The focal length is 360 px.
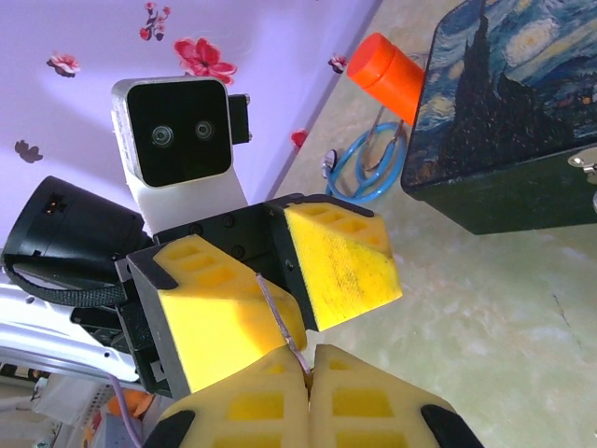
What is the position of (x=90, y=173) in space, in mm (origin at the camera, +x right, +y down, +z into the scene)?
(-389, -95, 665)

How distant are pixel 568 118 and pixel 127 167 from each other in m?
0.215

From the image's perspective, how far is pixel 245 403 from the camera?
7.2 centimetres

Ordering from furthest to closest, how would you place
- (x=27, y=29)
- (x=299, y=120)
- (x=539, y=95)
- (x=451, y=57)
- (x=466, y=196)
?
1. (x=299, y=120)
2. (x=27, y=29)
3. (x=451, y=57)
4. (x=466, y=196)
5. (x=539, y=95)

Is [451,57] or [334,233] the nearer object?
[334,233]

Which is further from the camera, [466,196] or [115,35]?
[115,35]

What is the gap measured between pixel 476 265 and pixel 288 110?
566 millimetres

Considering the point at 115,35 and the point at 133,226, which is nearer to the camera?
the point at 133,226

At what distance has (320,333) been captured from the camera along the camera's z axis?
0.419 m

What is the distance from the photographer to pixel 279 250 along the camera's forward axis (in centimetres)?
17.2

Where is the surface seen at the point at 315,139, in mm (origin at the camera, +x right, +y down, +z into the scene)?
(27, -156, 665)

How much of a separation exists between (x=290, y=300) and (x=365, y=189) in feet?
1.221

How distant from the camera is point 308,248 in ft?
0.493

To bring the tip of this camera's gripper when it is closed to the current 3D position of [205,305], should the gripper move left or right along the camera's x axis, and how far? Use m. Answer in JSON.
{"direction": "left", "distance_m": 0.027}

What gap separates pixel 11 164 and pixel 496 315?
29.68 inches

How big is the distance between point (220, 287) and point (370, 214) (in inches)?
2.88

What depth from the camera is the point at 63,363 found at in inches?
14.87

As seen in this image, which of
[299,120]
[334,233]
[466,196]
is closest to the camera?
[334,233]

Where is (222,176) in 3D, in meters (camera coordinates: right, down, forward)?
(-0.036, -0.022, 0.168)

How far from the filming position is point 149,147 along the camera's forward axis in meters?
0.143

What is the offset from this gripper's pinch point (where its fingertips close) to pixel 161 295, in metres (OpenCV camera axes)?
(-0.040, -0.017, 0.007)

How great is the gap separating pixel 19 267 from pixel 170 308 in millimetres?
141

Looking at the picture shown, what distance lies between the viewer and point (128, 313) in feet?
0.484

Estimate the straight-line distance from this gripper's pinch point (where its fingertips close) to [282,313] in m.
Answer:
0.015

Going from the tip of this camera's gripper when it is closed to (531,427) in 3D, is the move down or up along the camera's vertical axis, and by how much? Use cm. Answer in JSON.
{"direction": "down", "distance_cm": 8.4}

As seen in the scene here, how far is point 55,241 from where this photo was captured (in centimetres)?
18.9

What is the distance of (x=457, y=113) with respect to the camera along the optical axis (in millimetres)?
252
